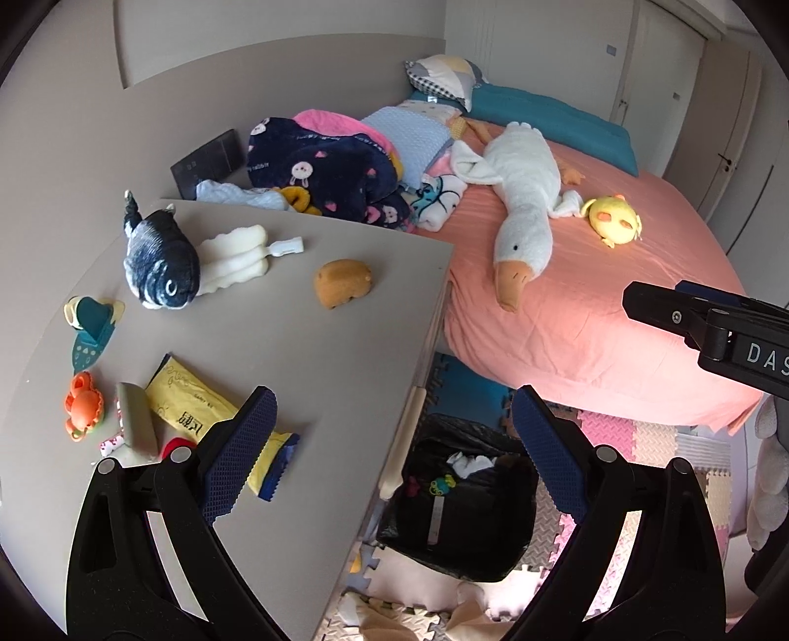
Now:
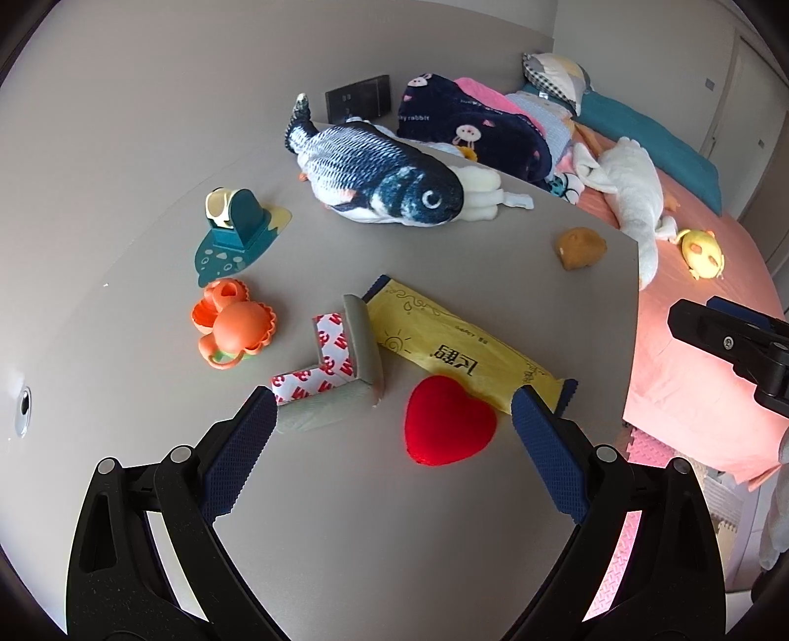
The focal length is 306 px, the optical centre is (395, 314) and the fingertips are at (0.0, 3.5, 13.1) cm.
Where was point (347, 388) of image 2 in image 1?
[120, 450]
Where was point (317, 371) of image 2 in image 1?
[119, 438]
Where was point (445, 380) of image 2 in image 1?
[178, 441]
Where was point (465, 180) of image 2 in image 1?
[229, 246]
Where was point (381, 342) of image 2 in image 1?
[156, 411]
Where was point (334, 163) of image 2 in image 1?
[130, 263]
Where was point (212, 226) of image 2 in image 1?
[75, 328]
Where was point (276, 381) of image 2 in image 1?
[102, 446]
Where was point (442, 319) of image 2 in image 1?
[187, 389]
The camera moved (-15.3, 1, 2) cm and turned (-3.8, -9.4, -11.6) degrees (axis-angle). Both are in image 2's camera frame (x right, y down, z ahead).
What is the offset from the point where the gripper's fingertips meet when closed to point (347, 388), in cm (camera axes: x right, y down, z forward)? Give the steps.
Match in image 1: (120, 450)
Lens distortion: too large to triangulate
Estimated depth ≈ 13.9 cm
Right of the camera ≈ -2.3 cm
Down from the camera ≈ 3.5 cm
From the fingertips = (right, down, depth) − fingertips = (-2.3, 3.5, 13.9) − (0.0, 3.5, 13.1) = (-2.3, 0.0, 0.8) cm
Between the fingers? maybe
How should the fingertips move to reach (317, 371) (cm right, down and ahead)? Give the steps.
Match in image 1: (119, 438)
Lens distortion: too large to triangulate
Estimated depth ≈ 16.0 cm
Right of the camera ≈ -4.2 cm
Down from the camera ≈ 3.1 cm
From the fingertips = (right, down, depth) − fingertips = (-4.2, 3.1, 16.0) − (0.0, 3.5, 13.1) = (-4.2, -0.4, 2.9) cm
Between the fingers? no
